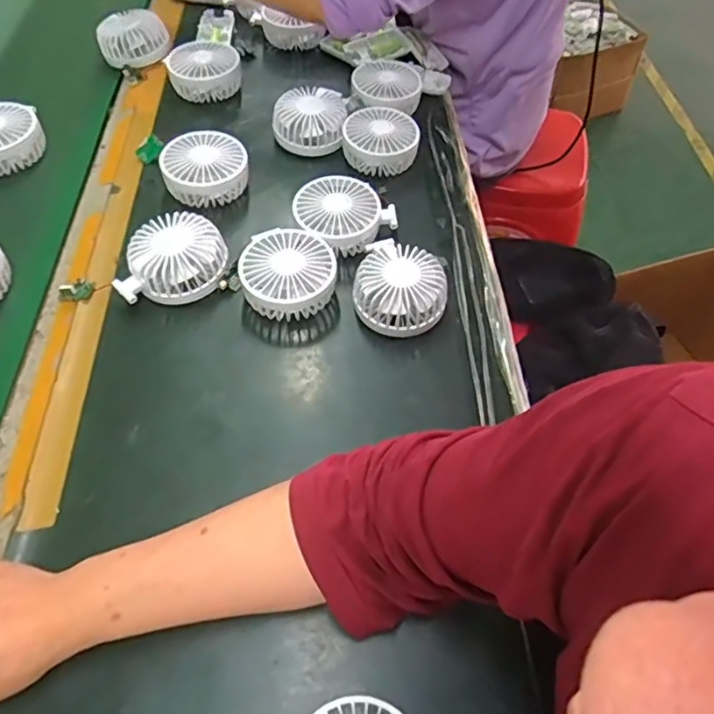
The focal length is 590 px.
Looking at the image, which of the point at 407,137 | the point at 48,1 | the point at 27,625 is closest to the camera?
the point at 27,625

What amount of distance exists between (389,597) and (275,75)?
67.3 centimetres

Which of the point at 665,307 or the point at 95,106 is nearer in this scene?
the point at 95,106

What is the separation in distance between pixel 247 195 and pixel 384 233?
162 millimetres

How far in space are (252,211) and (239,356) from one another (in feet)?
0.63

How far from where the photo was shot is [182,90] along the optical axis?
72.0cm

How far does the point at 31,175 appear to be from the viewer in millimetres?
684

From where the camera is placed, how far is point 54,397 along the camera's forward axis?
1.682 feet

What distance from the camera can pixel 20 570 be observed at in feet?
1.37

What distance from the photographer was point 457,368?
1.756ft

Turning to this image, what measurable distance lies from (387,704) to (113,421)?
0.966 feet

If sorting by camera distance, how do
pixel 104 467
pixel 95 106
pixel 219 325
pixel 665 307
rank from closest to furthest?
pixel 104 467 < pixel 219 325 < pixel 95 106 < pixel 665 307

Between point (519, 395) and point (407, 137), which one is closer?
point (519, 395)

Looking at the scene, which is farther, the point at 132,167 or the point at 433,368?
the point at 132,167

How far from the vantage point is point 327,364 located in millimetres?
544

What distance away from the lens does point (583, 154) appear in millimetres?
1055

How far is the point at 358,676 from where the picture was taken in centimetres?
41.9

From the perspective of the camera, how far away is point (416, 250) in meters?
0.56

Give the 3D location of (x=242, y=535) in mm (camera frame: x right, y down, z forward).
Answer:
(-73, 113, 406)

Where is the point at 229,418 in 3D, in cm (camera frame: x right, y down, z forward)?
(-10.4, 4.8, 50.9)

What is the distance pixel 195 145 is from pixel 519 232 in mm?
635

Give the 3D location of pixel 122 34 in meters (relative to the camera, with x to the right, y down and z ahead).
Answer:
(-0.307, -0.424, 0.746)

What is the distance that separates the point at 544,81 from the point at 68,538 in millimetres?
827
